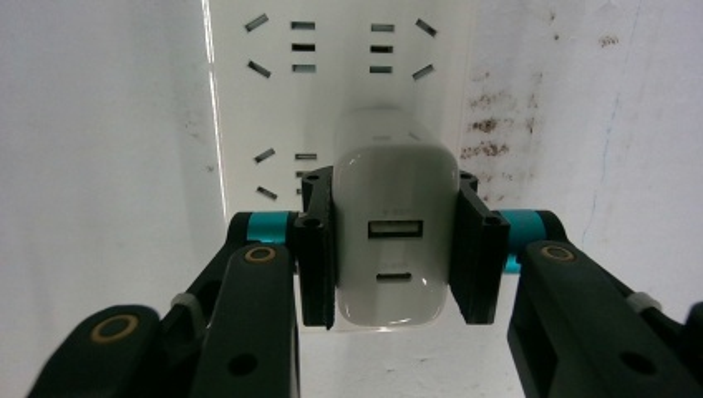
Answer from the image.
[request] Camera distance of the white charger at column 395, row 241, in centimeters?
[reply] 10
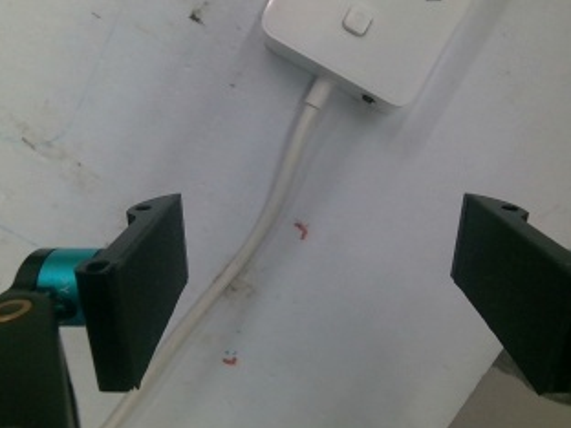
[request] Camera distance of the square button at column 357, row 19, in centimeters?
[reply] 19
